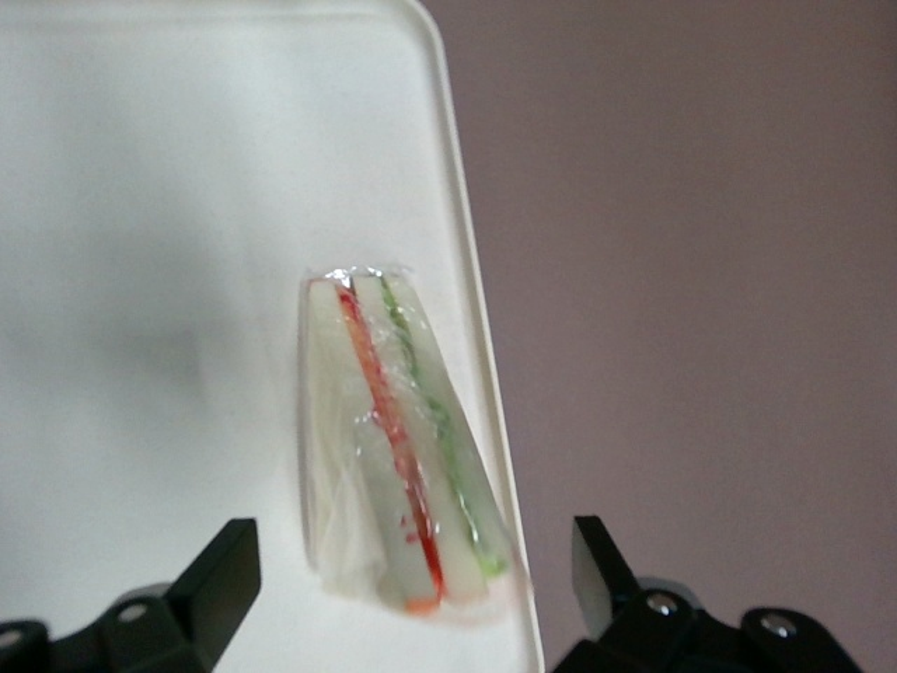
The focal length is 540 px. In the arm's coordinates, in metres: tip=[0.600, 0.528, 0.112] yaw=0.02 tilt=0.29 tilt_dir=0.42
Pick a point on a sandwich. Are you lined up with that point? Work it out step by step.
Sandwich: at (400, 447)
Going straight down, the gripper lands at: (388, 465)
Offset right in the image ≈ 0.005 m
Offset up in the image ≈ 0.006 m
Image right, in the arm's axes = (cos(yaw), sin(yaw)) = (cos(0.02), sin(0.02)) = (1.000, 0.020)
Image up, in the arm's axes = (-sin(yaw), cos(yaw)) = (-0.020, 1.000)
Move = offset right × image right + offset up × image up = 0.005 × (1.000, 0.020) + 0.006 × (-0.020, 1.000) = (0.005, 0.006) m
Target = tip + move = (0.600, 0.528) + (0.005, 0.006) = (0.605, 0.534) m
Distance to move = √(0.005² + 0.006²) = 0.008 m
Lined up (within 0.02 m)? 0.008 < 0.02, so yes
